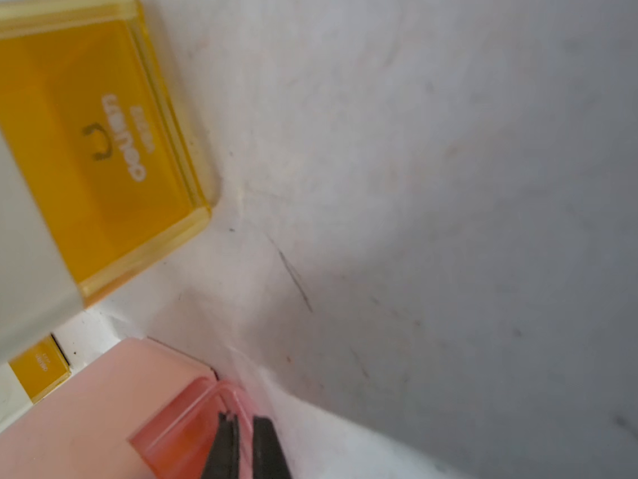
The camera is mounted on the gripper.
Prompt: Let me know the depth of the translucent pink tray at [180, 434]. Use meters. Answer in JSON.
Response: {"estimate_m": 0.10}

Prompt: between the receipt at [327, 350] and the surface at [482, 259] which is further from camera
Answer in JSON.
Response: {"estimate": null}

